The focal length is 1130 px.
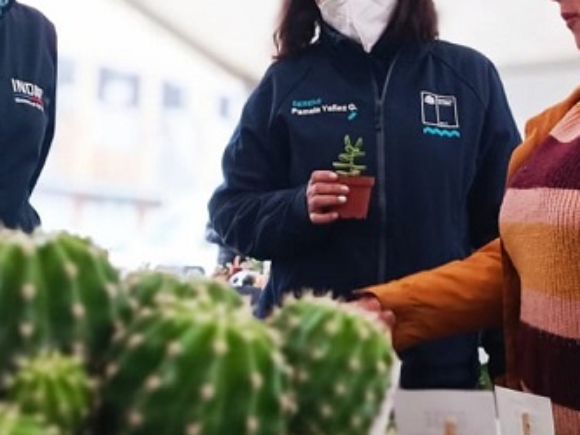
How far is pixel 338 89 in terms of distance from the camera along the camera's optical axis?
2290 millimetres

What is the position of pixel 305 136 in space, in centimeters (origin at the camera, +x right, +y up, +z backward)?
(3, 16, -229)

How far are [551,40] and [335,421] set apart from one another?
7160mm

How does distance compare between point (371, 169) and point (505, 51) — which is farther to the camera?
point (505, 51)

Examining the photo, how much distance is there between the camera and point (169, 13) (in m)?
8.50

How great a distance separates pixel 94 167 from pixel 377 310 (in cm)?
632

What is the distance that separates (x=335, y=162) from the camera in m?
2.23

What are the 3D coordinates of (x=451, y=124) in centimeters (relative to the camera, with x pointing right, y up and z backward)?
(33, 19, -229)

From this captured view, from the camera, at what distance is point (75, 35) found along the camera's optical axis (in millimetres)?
7900

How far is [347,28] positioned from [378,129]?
0.22 metres

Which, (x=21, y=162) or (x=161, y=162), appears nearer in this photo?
(x=21, y=162)

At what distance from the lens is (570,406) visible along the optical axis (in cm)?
173

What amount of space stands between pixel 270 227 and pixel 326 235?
0.36 ft

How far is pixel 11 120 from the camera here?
230 cm

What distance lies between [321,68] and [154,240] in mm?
6221

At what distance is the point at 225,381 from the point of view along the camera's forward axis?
2.07 ft

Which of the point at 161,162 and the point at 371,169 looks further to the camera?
the point at 161,162

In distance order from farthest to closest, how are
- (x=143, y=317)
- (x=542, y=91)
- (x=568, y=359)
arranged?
(x=542, y=91), (x=568, y=359), (x=143, y=317)

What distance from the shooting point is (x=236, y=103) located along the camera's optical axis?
8.99 m

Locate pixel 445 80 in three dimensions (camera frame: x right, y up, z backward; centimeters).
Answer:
(32, 28, -232)

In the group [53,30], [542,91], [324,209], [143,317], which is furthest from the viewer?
[542,91]

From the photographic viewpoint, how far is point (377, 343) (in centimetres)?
74

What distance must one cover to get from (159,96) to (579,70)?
3.10m
